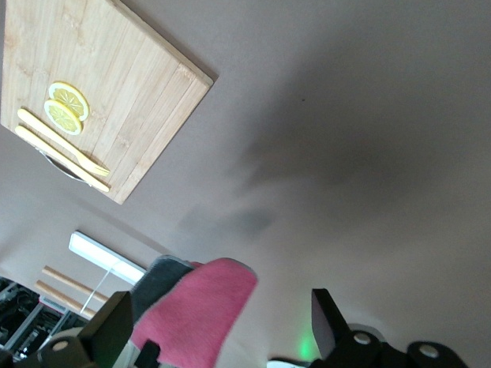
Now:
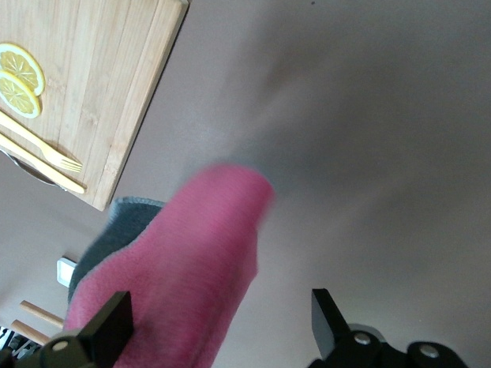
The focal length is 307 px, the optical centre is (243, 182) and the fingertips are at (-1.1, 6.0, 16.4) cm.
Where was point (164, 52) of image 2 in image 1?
[190, 113]
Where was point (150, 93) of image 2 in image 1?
[174, 135]
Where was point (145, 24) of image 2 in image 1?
[179, 94]
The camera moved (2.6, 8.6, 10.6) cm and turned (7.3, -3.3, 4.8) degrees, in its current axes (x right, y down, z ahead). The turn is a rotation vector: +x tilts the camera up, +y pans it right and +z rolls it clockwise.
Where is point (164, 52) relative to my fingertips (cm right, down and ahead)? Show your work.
Match in image 1: (190, 113)
Lens distortion: small
Corrected for the turn = (190, 113) rotated by (-7.3, 3.3, -4.8) degrees = (205, 157)
Parallax in y = 157 − 52 = 105 px
Pixels from centre = 157 − 182 = -25 px
Depth = (focal length × move down − pixels from centre × move ahead) / parallax = (307 × 8.6 − (-25) × 10.6) / 105 = (2640.2 − (-265)) / 105 = 2905.2 / 105 = 27.7 cm
Right of the camera = (x − centre x) × depth / focal length = (164 − 243) × 27.7 / 307 = -7.1 cm
Down from the camera = (y − centre y) × depth / focal length = (52 − 182) × 27.7 / 307 = -11.7 cm
Offset = (right, down, depth) − fingertips = (-7.1, -11.7, 27.7) − (-1.1, 6.0, 16.4) = (-6.0, -17.7, 11.3) cm
Between the fingers? no
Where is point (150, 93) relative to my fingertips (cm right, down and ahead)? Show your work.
Match in image 1: (174, 135)
Lens distortion: small
Corrected for the turn = (174, 135) rotated by (-7.3, 3.3, -4.8) degrees = (191, 180)
Parallax in y = 180 − 93 = 87 px
Pixels from centre = 180 − 182 = -2 px
Depth = (focal length × move down − pixels from centre × move ahead) / parallax = (307 × 8.6 − (-2) × 10.6) / 87 = (2640.2 − (-21.2)) / 87 = 2661.4 / 87 = 30.6 cm
Right of the camera = (x − centre x) × depth / focal length = (150 − 243) × 30.6 / 307 = -9.3 cm
Down from the camera = (y − centre y) × depth / focal length = (93 − 182) × 30.6 / 307 = -8.9 cm
Offset = (right, down, depth) − fingertips = (-9.3, -8.9, 30.6) − (-1.1, 6.0, 16.4) = (-8.2, -14.9, 14.2) cm
Between the fingers? no
